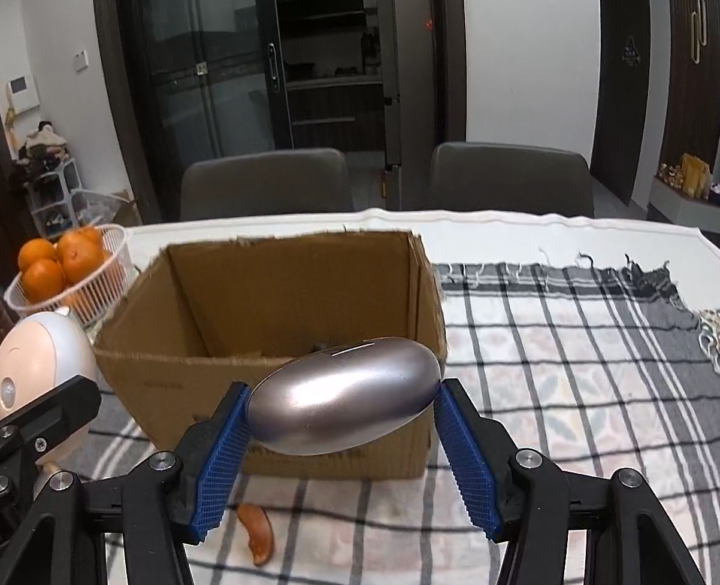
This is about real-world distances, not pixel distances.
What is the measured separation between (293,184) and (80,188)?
4.716 ft

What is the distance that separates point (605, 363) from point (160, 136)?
1.874 m

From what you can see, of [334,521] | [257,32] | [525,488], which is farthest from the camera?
[257,32]

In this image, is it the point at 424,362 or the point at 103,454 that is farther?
the point at 103,454

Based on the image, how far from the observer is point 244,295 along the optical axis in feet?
1.109

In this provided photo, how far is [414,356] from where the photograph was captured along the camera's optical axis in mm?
107

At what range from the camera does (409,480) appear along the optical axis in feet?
0.899

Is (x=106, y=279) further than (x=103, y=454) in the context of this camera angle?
Yes

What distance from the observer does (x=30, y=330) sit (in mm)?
109

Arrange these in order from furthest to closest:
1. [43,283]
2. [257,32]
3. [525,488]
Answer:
[257,32], [43,283], [525,488]

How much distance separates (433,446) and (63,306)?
50.8 centimetres

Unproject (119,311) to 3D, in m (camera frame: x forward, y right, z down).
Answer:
(0.234, -0.179, 0.014)

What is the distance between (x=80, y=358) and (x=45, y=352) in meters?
0.016

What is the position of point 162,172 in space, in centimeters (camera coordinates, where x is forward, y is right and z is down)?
(160.0, -99.2, -60.7)

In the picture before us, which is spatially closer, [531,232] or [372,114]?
[531,232]

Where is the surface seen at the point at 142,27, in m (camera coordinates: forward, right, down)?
(1.129, -0.970, -1.212)

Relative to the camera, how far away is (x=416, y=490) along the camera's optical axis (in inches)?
10.49

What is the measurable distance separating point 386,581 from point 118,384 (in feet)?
0.774

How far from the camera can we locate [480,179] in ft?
2.253

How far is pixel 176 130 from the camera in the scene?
1462mm

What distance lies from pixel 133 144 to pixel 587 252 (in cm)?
183.1

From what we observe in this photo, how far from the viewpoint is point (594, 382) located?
0.330 meters

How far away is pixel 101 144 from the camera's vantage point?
1.366 metres
